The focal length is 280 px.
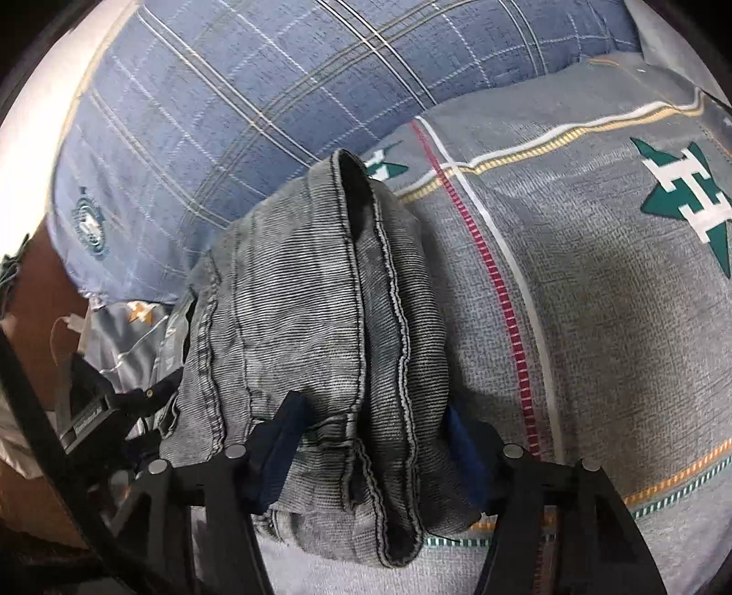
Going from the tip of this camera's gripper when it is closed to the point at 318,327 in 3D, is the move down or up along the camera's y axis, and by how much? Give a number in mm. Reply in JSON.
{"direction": "up", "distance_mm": 34}

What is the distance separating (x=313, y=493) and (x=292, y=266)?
0.102 meters

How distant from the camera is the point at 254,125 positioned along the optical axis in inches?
9.80

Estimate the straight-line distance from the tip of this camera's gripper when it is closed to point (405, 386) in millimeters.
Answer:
32

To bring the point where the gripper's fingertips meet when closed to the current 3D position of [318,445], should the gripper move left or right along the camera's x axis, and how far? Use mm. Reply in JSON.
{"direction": "left", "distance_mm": 22}

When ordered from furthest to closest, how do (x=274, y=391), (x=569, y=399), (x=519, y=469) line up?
1. (x=274, y=391)
2. (x=569, y=399)
3. (x=519, y=469)

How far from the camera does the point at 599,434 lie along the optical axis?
82mm

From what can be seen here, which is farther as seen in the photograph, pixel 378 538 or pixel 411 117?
pixel 411 117

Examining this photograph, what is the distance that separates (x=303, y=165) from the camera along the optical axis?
0.303 metres

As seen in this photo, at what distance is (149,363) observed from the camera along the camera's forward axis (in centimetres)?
41.6

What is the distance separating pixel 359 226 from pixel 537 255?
88 millimetres

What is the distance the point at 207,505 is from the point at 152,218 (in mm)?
462

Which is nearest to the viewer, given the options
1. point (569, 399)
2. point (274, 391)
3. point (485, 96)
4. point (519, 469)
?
point (519, 469)

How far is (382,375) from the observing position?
105 millimetres

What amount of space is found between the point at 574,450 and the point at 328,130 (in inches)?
13.93

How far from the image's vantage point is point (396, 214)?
132mm

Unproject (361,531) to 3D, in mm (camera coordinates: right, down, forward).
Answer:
(-4, 83, 88)

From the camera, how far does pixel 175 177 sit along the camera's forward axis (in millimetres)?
284

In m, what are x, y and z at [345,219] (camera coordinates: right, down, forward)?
(-0.011, -0.045, 0.120)

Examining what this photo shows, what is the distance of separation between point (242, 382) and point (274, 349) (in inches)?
1.22

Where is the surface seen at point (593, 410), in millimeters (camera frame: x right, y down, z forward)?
(94, 38, 86)

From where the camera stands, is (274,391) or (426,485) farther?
(274,391)

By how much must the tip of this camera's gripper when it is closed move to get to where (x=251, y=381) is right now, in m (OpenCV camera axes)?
(-0.062, -0.005, 0.004)

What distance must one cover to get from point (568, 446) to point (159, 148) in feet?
1.635

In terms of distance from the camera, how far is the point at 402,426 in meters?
0.098

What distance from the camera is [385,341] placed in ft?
0.356
